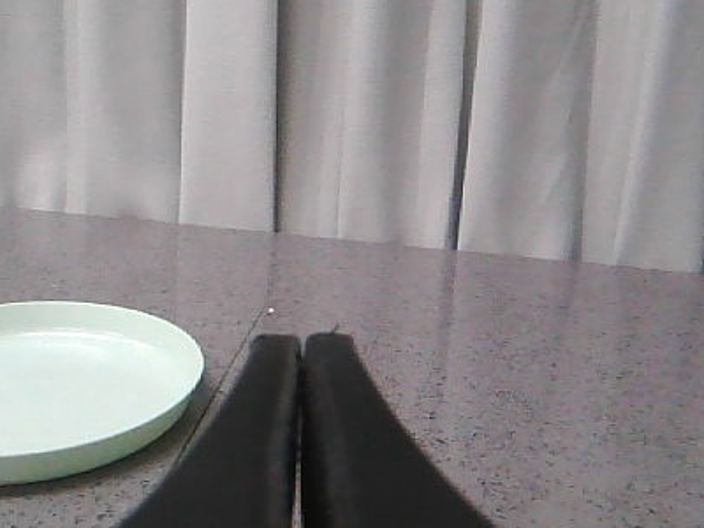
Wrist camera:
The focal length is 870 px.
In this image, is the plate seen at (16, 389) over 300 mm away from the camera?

yes

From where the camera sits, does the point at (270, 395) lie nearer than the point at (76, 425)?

yes

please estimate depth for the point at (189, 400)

456 mm

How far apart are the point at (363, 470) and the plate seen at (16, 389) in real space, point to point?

427 mm

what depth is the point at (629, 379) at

562 mm

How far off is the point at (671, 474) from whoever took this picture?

450 mm

